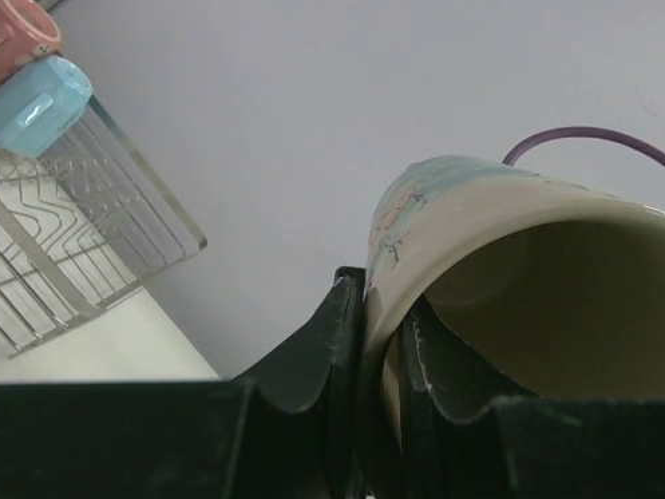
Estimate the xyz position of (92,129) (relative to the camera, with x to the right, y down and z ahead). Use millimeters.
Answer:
(-341, -172, 763)

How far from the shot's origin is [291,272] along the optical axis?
803 mm

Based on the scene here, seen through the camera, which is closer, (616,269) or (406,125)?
(616,269)

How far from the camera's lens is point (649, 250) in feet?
0.417

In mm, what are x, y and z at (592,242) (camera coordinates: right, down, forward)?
(80, -2, 155)

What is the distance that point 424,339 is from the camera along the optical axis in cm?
9.6

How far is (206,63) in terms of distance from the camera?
0.747 meters

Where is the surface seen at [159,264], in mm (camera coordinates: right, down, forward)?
(-250, 21, 786)

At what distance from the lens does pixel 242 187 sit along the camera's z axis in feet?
2.559

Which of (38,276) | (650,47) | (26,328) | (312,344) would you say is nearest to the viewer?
(312,344)

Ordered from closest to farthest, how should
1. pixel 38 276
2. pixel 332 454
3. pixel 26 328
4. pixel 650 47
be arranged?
pixel 332 454
pixel 26 328
pixel 38 276
pixel 650 47

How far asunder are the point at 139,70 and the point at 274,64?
0.194m

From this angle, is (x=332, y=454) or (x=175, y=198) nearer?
(x=332, y=454)

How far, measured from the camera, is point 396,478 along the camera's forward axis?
4.46 inches

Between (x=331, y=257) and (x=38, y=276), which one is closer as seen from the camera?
(x=38, y=276)

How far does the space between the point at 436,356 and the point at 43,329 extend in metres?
0.560

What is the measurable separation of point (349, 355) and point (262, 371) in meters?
0.020

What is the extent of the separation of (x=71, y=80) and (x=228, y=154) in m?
0.219

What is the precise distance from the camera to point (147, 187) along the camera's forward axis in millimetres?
771

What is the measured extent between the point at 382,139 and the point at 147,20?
371mm

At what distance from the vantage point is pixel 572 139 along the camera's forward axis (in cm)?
72.4

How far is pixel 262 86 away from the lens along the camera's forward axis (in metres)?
0.747

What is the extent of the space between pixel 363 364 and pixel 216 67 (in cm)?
71.9
